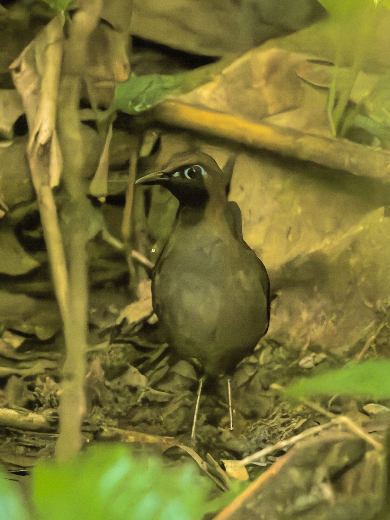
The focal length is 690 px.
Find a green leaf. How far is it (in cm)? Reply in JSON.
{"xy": [161, 86], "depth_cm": 40.0}
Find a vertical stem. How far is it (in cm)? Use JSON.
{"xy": [76, 272], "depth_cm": 39.6}
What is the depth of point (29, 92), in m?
0.392
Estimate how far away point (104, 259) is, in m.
0.398
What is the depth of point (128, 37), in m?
0.397
